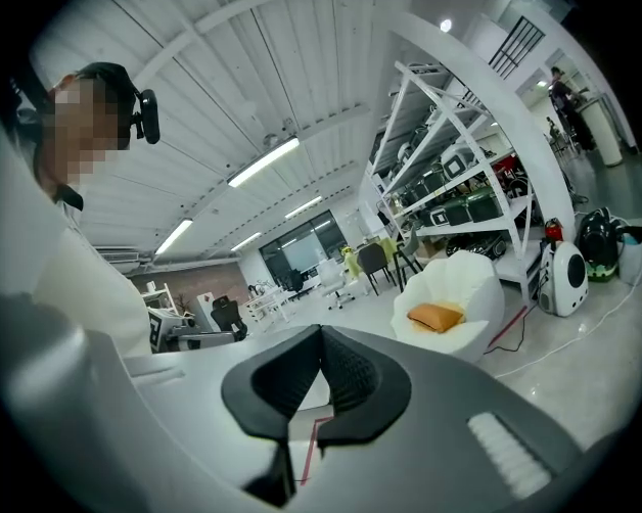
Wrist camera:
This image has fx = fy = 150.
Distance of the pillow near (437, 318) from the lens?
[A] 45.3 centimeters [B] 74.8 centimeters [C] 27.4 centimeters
B
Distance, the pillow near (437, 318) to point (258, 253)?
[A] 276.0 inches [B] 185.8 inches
B
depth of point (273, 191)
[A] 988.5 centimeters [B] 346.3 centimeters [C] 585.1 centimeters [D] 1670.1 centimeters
B
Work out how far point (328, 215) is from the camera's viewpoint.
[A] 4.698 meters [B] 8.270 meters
A
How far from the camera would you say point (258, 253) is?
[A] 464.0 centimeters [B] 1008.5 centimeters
A
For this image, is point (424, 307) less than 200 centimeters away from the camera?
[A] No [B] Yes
B
